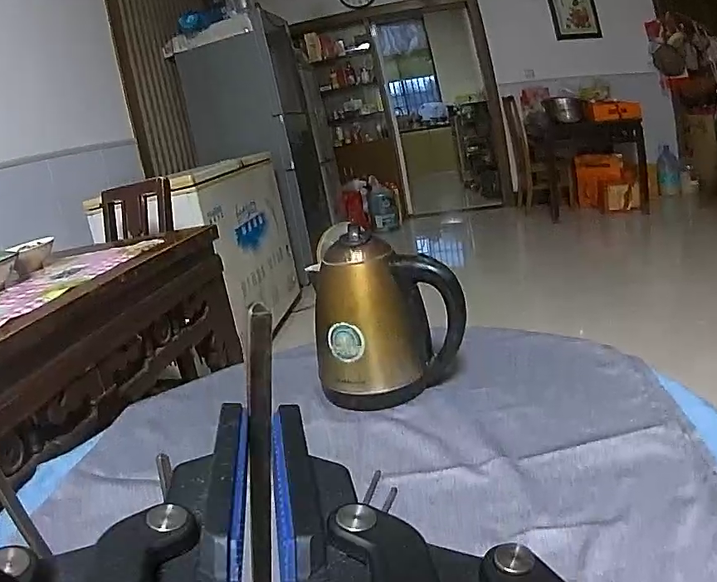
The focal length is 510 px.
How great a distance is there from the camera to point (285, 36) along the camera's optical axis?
3.209 metres

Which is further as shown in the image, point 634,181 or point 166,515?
point 634,181

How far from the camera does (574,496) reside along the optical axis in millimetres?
443

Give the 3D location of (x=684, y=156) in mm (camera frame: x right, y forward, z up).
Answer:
(3223, 4080, 1237)

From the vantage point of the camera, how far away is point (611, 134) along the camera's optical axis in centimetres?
369.3

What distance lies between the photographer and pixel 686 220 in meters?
3.318

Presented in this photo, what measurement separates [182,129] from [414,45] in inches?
106.50

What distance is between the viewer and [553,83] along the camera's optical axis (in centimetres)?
420.0

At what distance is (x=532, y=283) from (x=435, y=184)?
106.58 inches

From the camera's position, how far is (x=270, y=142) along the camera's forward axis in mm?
2977

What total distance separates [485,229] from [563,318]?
1.790 meters

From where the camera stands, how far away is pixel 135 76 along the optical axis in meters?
2.522

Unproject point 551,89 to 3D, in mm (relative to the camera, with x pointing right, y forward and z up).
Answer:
(1852, 4219, 1808)

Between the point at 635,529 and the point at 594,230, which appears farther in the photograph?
the point at 594,230

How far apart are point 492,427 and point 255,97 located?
2783 mm

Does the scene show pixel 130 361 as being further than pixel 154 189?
No

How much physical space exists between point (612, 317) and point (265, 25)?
8.293ft

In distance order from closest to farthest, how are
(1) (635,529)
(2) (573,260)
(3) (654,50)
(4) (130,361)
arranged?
(1) (635,529) → (4) (130,361) → (2) (573,260) → (3) (654,50)

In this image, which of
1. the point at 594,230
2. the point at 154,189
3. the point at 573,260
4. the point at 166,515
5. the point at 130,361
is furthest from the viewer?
the point at 594,230

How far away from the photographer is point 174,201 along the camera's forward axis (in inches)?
70.68

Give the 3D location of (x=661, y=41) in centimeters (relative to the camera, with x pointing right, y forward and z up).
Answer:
(303.8, 382.4, 228.1)

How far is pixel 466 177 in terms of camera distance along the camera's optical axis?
503.8 cm

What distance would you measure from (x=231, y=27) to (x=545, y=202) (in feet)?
10.102
